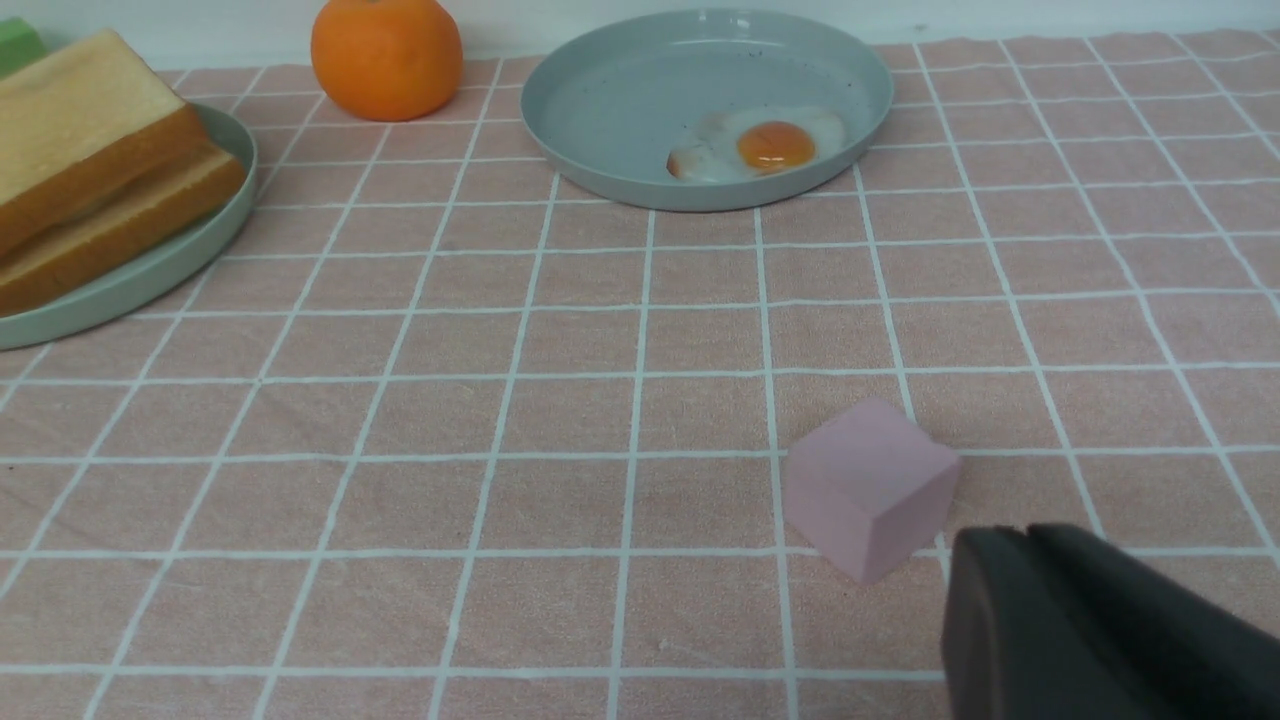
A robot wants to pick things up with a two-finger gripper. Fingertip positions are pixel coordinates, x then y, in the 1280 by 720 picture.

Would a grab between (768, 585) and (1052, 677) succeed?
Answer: No

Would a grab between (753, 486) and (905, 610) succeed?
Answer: Yes

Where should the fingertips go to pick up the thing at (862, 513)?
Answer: [[792, 430], [972, 617]]

